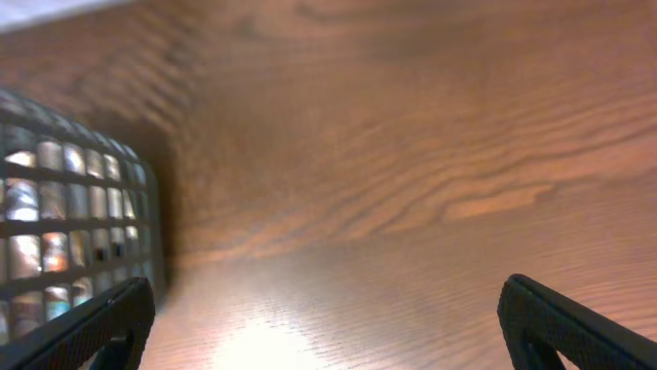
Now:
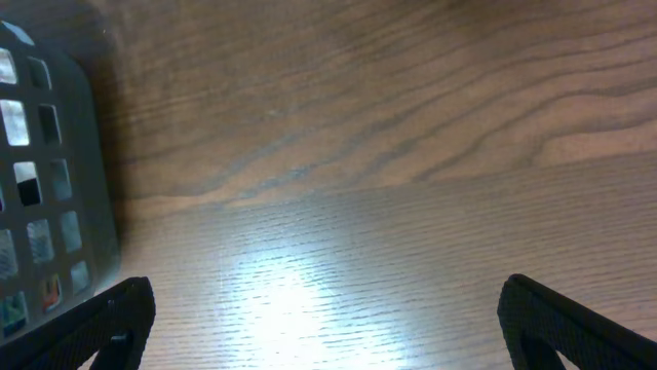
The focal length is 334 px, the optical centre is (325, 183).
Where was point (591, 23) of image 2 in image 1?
[461, 139]
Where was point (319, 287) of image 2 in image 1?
[311, 311]
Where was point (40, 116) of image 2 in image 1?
[137, 199]
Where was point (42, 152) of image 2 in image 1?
[137, 221]
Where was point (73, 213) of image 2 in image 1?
[148, 262]
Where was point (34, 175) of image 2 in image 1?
[132, 235]
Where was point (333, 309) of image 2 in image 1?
[320, 327]
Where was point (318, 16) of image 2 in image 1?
[306, 136]
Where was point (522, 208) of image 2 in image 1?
[437, 248]
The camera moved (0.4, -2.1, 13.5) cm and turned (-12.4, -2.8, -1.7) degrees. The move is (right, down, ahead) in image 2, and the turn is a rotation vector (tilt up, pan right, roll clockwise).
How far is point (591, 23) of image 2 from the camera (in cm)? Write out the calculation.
Same point in image 1: (461, 139)
Lens distortion: small
Corrected for the turn = (461, 139) rotated by (12.4, 2.8, 1.7) degrees = (491, 65)
Shift in x = 491 - 591 = -100 px
Pixels from centre = 491 - 325 = 166 px
Depth = (focal length · move right - pixels from centre · move ahead) / shift = (334 · 0.4 - 166 · 13.5) / (-100) = (133.6 - 2241) / (-100) = -2107.4 / (-100) = 21.1 cm
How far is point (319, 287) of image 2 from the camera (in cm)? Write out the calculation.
Same point in image 1: (311, 311)
Lens distortion: small
Corrected for the turn = (311, 311) rotated by (12.4, 2.8, 1.7) degrees = (325, 233)
Shift in y = 233 - 287 = -54 px
Pixels from centre = 233 - 183 = 50 px
Depth = (focal length · move down - pixels from centre · move ahead) / shift = (334 · (-2.1) - 50 · 13.5) / (-54) = (-701.4 - 675) / (-54) = -1376.4 / (-54) = 25.5 cm
